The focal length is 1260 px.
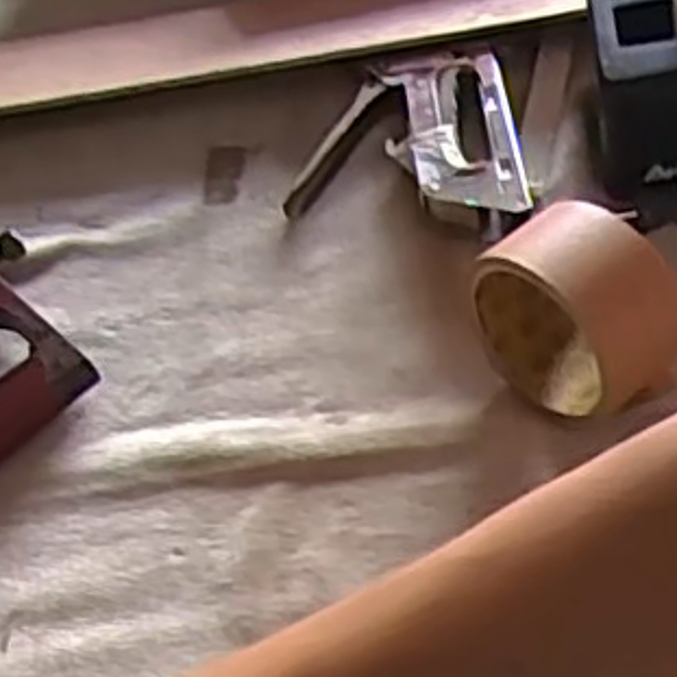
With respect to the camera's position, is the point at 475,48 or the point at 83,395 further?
the point at 475,48

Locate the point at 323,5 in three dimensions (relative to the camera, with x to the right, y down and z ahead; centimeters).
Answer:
(-0.9, -20.4, 77.1)

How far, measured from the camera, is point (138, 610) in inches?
21.00

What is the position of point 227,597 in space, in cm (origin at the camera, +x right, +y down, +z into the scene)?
(-4.6, 10.8, 53.1)

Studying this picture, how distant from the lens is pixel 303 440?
576 millimetres

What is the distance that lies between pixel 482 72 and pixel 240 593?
0.33 metres

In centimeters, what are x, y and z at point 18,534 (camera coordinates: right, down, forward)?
(-14.3, 8.7, 57.1)

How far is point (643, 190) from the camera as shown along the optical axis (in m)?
0.65

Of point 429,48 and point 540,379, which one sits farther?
point 429,48

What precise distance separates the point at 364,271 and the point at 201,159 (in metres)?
0.15

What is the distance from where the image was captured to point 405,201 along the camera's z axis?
0.66 m

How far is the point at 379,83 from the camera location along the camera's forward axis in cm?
70.8

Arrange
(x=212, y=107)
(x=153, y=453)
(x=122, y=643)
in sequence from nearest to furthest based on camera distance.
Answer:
(x=122, y=643) < (x=153, y=453) < (x=212, y=107)

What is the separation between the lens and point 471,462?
56.7cm

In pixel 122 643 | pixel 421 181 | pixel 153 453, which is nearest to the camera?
pixel 122 643

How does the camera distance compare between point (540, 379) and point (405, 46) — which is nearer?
point (540, 379)

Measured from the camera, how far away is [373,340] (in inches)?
24.36

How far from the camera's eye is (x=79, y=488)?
58.1 centimetres

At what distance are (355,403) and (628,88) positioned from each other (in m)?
0.20

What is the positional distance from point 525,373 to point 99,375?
20.5 cm

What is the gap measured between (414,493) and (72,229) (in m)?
0.26

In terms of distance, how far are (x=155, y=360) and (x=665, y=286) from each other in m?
0.25

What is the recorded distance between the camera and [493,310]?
1.931 feet
